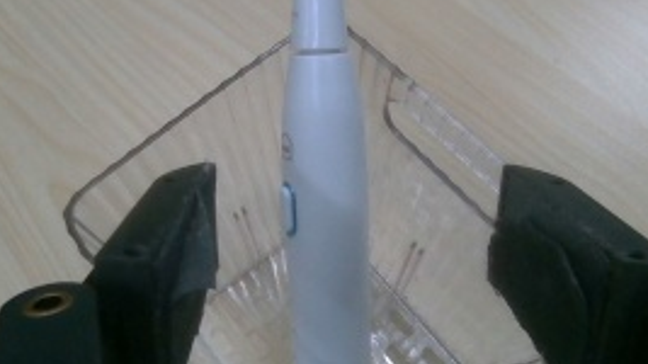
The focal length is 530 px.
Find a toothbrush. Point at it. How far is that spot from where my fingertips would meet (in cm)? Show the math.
Where the fingertips would meet: pixel (349, 195), depth: about 11.2 cm
Toothbrush: pixel (324, 192), depth: about 13.9 cm
Ahead = object depth - fingertip depth = 13.9 - 11.2 = 2.7 cm
Right of the fingertips: about -0.4 cm
Down from the fingertips: about 0.1 cm
Total distance = sqrt(ahead^2 + right^2 + down^2) = sqrt(2.7^2 + (-0.4)^2 + 0.1^2) = 2.7 cm
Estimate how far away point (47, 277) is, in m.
0.23
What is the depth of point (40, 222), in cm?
24.4
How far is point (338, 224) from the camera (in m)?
0.14
